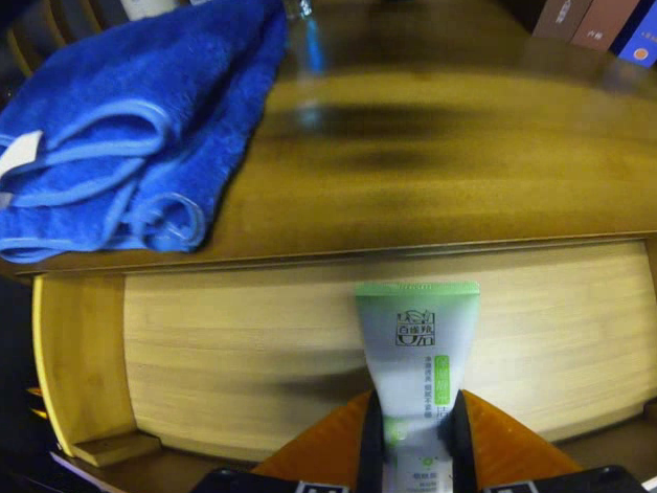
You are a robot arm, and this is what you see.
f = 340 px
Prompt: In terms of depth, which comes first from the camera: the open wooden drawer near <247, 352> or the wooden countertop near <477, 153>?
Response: the wooden countertop

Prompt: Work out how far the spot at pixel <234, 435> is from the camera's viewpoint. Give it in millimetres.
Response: 204 millimetres, roughly.

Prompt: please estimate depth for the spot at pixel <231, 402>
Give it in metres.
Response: Estimated at 0.210 metres.

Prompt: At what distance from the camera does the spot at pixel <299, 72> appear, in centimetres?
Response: Roughly 18.8 centimetres from the viewpoint.

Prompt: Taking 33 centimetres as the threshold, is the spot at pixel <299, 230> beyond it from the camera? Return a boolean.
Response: false

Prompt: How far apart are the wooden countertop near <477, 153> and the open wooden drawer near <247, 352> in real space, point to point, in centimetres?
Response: My estimate is 19.3 centimetres.

